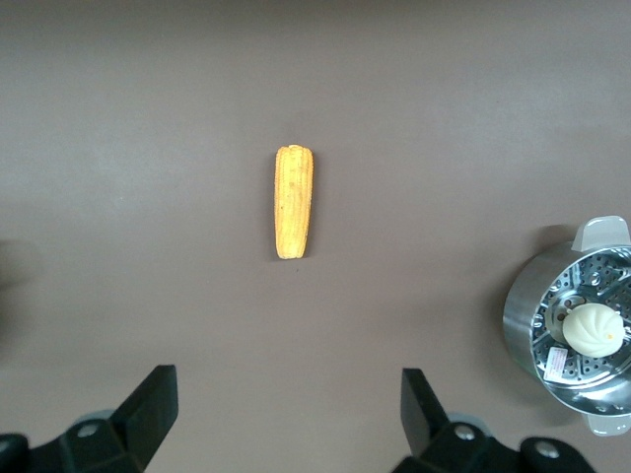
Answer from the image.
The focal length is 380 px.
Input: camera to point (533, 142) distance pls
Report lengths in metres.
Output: 0.558 m
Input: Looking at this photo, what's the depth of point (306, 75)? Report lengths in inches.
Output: 21.3 in
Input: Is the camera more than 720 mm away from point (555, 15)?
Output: no
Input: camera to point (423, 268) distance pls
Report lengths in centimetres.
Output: 57.5 cm
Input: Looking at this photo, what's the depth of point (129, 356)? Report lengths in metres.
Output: 0.581 m
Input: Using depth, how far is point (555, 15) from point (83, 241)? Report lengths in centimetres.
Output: 75.8 cm
